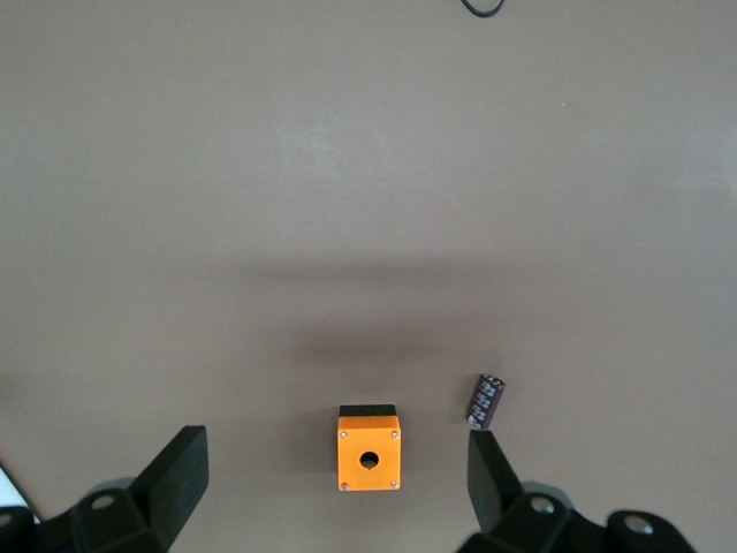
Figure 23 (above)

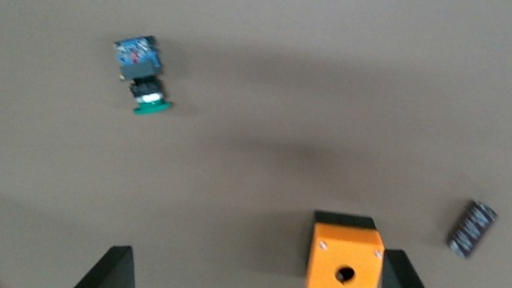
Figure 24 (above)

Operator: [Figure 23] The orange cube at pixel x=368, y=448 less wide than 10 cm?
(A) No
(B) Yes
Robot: (B)
